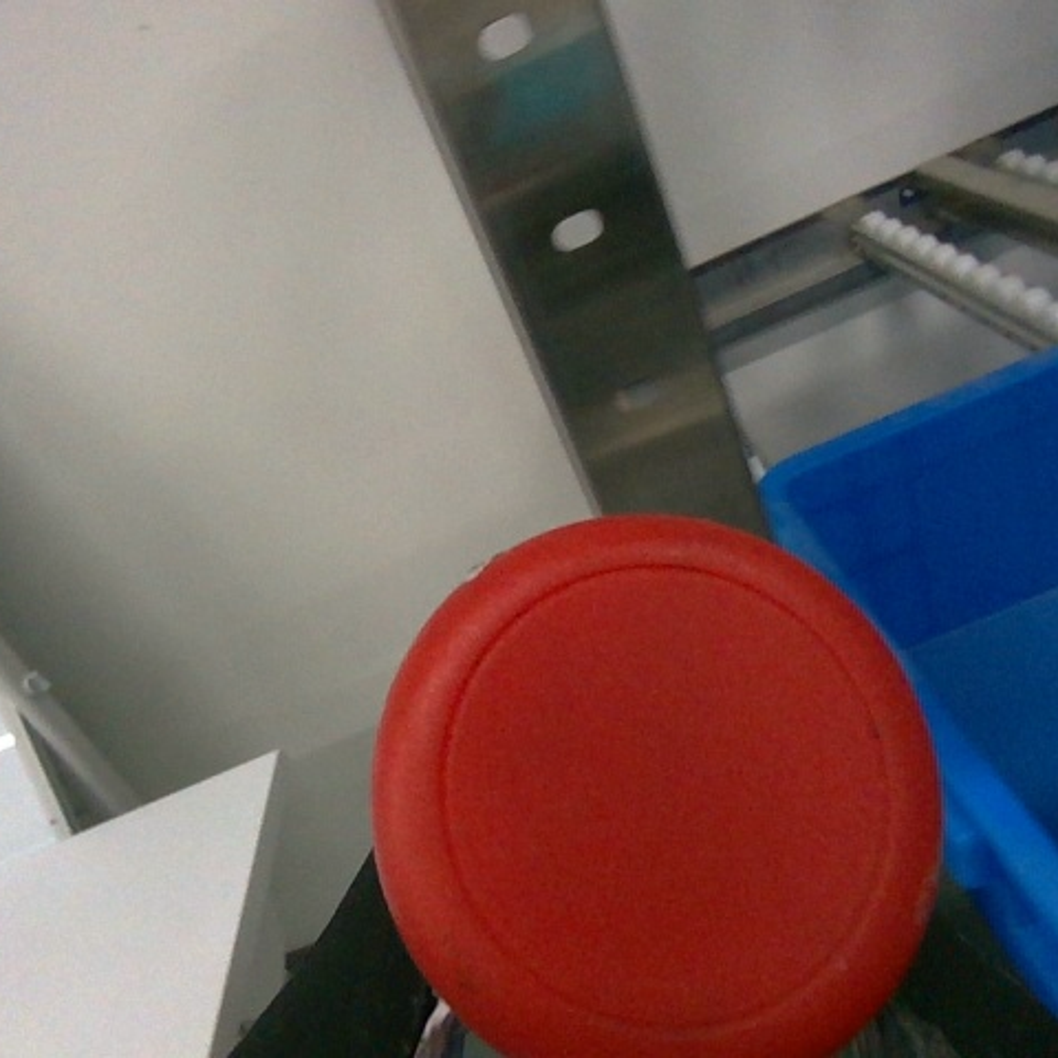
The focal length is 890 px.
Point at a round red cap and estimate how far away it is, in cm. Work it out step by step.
Position in the image: (660, 799)
Edges: (375, 786), (937, 786)
Apparent span = 937 − 375 = 562 px
Actual span ≈ 4.0 cm
Distance from the camera = focal length × actual span ÷ apparent span = 890 × 4.0 ÷ 562 = 6.3 cm
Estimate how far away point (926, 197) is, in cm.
101.2
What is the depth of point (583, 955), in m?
0.062
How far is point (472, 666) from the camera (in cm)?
6.2
